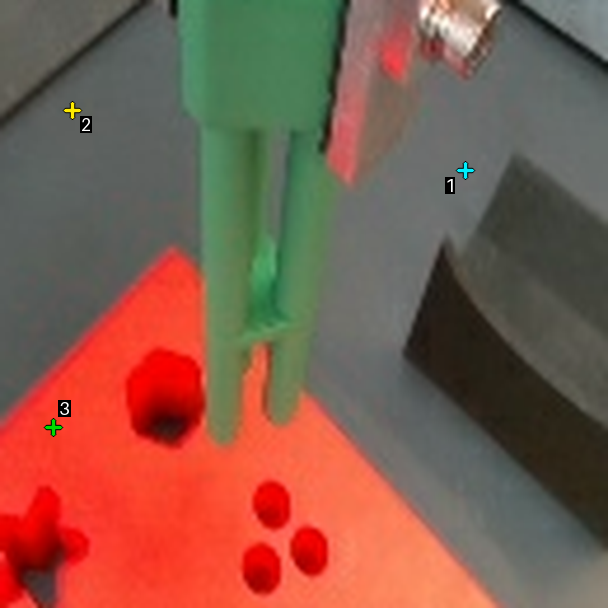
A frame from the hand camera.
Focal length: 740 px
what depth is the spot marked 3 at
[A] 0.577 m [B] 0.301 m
B

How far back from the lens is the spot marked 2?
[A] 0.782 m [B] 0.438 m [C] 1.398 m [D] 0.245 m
B

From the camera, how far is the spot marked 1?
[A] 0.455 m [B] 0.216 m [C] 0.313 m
A

